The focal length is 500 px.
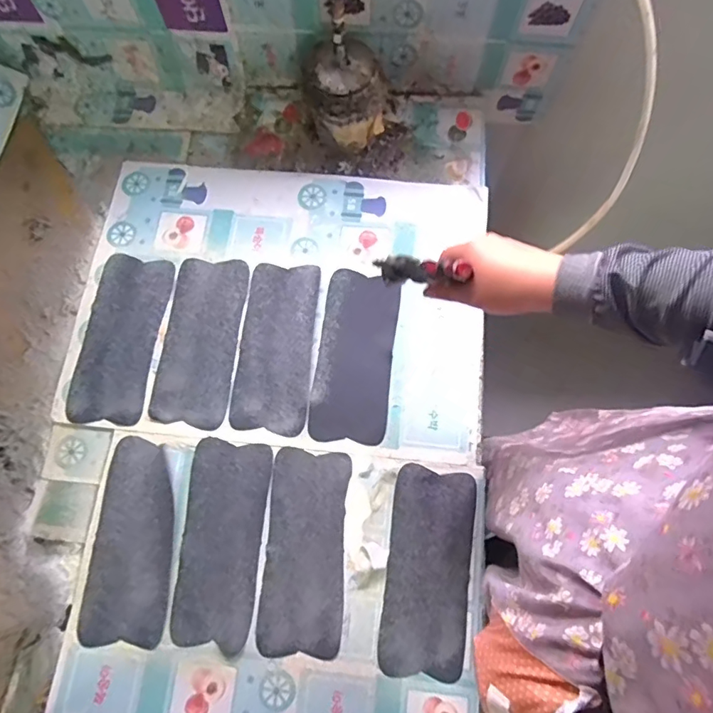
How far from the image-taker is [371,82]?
0.620m

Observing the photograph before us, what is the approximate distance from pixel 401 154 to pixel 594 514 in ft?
1.792

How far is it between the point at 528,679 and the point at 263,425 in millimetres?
386

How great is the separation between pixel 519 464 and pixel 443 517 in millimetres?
133

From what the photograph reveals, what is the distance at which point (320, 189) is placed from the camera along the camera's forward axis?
0.710m

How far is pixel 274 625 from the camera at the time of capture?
22.74 inches

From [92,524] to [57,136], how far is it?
551 mm

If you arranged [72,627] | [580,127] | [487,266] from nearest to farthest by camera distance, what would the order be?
[487,266]
[72,627]
[580,127]

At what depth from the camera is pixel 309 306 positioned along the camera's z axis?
65.4cm

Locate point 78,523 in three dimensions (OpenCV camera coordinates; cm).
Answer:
(-32.9, 19.8, 59.6)

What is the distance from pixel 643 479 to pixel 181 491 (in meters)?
0.488

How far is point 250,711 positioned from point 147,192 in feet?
2.186

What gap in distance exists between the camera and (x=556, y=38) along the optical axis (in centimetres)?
63.6

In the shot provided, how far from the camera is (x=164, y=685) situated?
1.847ft

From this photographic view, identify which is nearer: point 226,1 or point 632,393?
point 226,1

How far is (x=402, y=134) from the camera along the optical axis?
0.726 metres

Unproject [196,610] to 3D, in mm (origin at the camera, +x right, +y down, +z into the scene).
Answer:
(-185, 295, 584)

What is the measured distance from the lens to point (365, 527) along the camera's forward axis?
60.2cm

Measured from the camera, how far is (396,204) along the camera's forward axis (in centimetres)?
70.0

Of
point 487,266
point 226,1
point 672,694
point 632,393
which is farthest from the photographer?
point 632,393

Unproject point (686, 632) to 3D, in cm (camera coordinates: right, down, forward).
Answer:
(14.2, 11.9, 21.7)

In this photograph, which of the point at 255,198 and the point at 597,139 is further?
the point at 597,139

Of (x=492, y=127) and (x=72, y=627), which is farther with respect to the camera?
(x=492, y=127)
